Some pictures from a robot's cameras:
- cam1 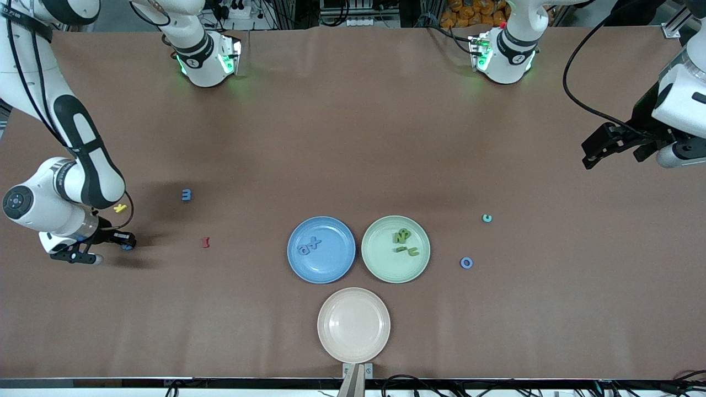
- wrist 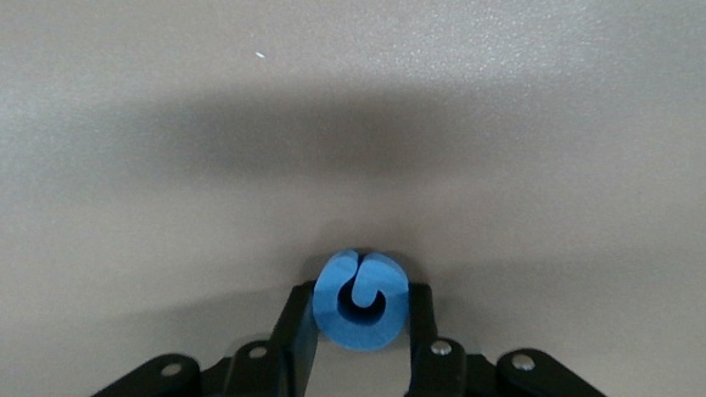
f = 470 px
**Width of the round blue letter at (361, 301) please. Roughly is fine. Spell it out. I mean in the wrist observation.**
three centimetres

